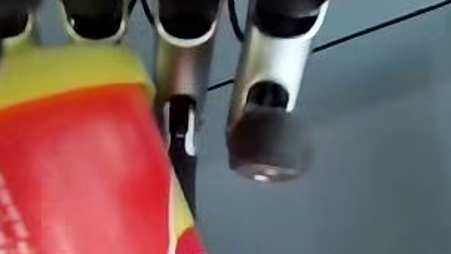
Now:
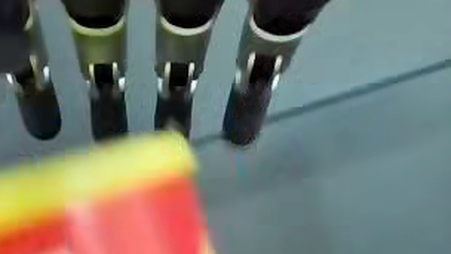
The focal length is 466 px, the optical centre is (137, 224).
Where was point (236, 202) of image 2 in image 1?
[337, 117]
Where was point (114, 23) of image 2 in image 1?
on the gripper
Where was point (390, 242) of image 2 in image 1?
out of view
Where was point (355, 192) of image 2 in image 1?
out of view
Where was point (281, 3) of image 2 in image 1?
on the gripper
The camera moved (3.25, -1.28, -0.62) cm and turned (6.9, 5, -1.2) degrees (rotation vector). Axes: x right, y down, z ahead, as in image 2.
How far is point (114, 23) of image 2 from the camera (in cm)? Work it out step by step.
In image 1: it moves with the camera, so can't triangulate
Depth by eye ≈ 13.0 cm
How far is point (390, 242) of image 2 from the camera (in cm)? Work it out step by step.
In image 1: out of view, so can't triangulate
Depth by eye ≈ 32.0 cm
